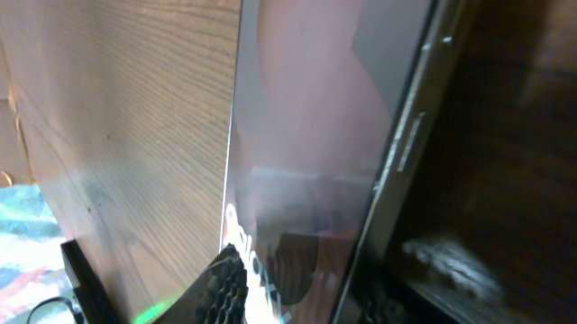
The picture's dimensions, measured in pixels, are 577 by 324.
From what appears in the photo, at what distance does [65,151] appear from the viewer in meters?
0.39

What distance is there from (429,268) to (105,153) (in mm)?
280

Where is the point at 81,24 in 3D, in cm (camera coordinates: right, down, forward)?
(-16.7, -11.1, 23.6)

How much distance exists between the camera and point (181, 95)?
5.91 inches

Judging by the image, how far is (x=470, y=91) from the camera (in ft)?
0.21

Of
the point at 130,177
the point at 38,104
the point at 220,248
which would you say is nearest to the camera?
the point at 220,248

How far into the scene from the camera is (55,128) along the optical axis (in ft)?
1.32

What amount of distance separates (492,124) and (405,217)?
0.106ft

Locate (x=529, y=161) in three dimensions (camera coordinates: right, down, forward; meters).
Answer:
(0.051, 0.000, 0.060)

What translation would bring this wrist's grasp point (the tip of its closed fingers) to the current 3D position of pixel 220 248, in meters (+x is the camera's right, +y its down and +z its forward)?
(-0.033, 0.011, 0.055)

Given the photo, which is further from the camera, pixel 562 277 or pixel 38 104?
pixel 38 104

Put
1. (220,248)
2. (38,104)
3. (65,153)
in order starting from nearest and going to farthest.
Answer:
(220,248), (65,153), (38,104)

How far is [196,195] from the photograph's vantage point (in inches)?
6.37

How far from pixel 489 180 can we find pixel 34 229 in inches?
41.24

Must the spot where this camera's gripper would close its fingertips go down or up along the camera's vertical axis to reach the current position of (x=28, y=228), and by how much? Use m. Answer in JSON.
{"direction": "down", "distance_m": 0.147}

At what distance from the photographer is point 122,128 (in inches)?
8.69

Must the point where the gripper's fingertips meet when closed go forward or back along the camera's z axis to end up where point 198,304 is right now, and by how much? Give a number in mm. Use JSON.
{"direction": "back", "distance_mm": 32}

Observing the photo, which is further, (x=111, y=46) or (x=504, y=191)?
(x=111, y=46)

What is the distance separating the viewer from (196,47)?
133 millimetres

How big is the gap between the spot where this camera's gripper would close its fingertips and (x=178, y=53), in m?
0.11

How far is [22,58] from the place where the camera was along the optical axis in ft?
1.53

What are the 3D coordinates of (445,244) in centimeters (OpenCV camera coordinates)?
(4.2, 2.2, 7.5)

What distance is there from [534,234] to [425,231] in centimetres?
2.3

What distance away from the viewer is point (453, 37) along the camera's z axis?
0.208 ft

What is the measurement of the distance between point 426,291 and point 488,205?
0.03 m

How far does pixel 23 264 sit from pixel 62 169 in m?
0.62

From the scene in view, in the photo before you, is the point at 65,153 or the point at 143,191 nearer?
the point at 143,191
